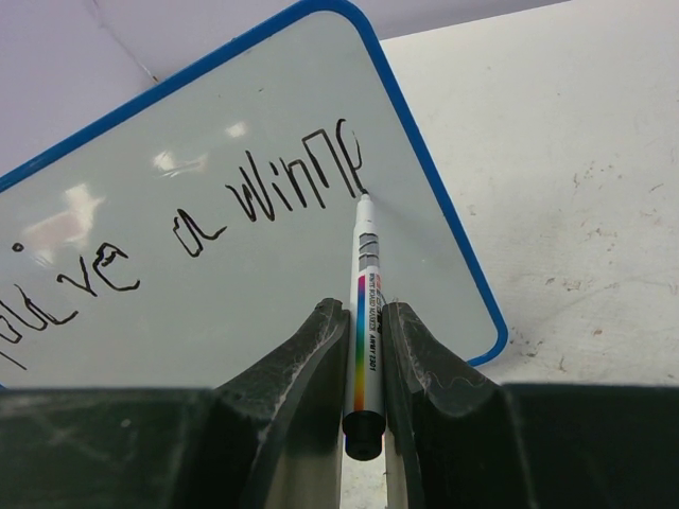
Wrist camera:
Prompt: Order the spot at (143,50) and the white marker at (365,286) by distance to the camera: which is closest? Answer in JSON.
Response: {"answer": "white marker at (365,286)"}

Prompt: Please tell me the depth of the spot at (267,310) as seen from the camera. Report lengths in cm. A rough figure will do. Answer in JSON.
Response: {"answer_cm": 26}

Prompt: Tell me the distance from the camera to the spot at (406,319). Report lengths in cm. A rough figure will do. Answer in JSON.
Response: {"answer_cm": 12}

